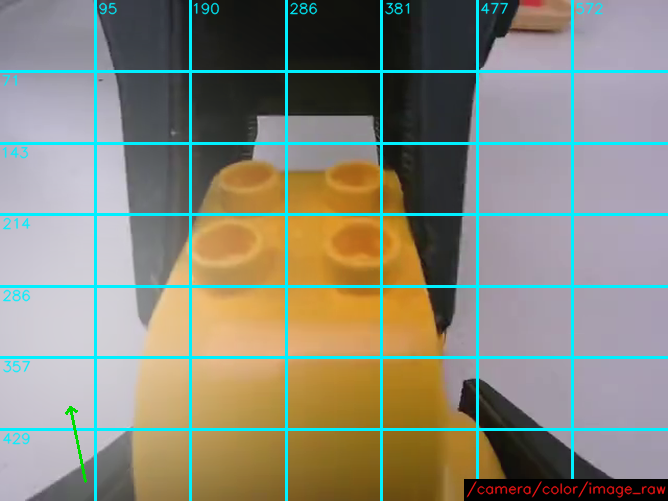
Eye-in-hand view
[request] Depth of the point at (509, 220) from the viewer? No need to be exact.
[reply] 0.17 m.
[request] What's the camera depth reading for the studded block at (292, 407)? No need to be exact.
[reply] It's 0.04 m away.
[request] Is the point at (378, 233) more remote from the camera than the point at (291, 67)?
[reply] no
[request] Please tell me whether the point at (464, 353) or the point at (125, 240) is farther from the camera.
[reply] Probably the point at (125, 240).
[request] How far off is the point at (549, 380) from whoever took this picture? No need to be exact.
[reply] Maybe 0.12 m.
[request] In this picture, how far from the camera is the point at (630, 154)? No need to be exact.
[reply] Roughly 0.21 m from the viewpoint.
